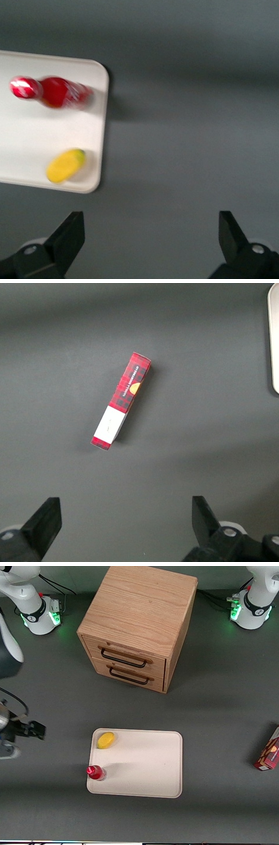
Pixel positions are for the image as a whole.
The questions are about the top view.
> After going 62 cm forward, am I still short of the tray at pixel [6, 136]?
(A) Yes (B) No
B
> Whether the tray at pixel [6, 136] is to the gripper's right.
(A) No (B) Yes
A
